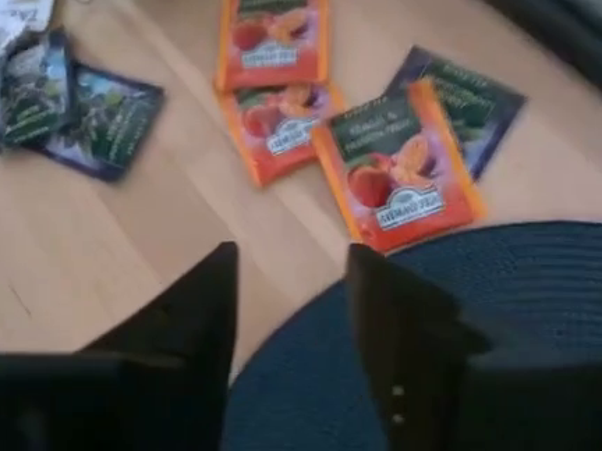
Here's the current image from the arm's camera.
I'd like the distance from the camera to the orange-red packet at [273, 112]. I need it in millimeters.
255 mm.
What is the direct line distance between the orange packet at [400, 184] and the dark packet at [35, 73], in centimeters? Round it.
23 cm.
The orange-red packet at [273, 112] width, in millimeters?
64 mm.
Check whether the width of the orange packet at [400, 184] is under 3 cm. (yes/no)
No.
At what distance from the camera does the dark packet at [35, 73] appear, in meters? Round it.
0.29 m.
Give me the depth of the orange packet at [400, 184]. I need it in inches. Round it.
9 in.
